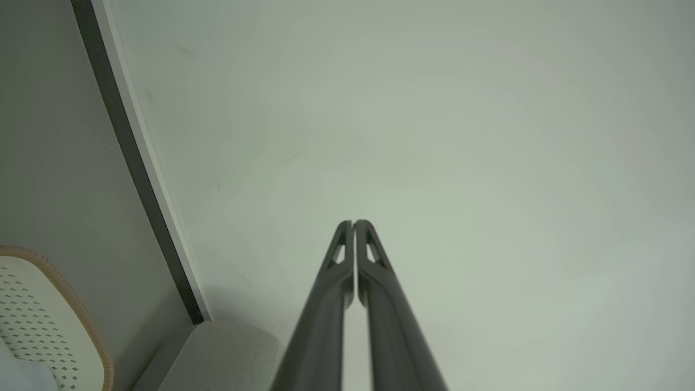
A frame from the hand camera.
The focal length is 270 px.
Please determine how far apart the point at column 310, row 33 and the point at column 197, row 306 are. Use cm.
78.6 cm.
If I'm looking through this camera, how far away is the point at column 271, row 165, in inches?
23.1 in.
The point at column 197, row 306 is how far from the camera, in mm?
786 mm.
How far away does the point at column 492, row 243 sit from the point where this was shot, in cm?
67.4 cm.
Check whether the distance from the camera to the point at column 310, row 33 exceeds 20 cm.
Yes.
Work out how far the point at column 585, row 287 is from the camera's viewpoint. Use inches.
28.9 in.
